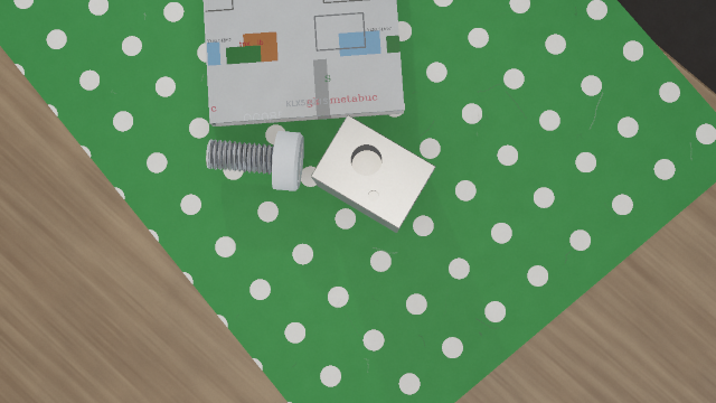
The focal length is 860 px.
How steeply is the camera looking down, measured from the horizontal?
85 deg

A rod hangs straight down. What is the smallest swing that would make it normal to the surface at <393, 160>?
0 deg

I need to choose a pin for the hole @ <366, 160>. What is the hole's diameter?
0.02 metres

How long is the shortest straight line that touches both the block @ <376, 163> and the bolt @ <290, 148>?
0.01 metres

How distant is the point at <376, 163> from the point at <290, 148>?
0.06 metres

